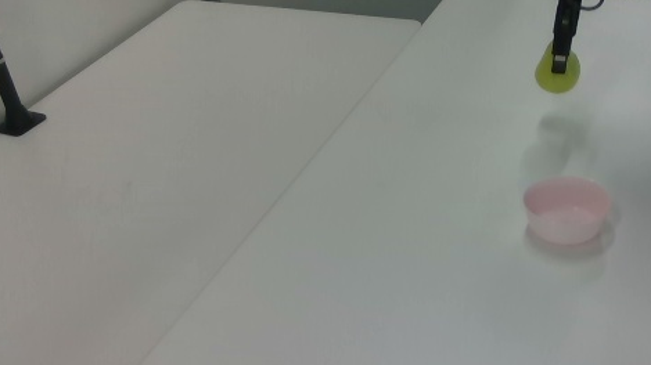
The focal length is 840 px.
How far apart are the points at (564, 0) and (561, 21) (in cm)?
3.4
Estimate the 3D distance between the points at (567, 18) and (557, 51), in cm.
5.4
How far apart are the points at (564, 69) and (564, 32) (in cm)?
8.6
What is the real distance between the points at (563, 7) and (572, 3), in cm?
1.6
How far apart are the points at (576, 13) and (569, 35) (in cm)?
4.9
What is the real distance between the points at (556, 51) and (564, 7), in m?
0.066
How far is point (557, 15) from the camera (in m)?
1.278
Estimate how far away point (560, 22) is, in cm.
123.8
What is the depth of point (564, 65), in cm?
131.3
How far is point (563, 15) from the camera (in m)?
1.256
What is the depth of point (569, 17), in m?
1.254
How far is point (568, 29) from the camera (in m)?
1.240
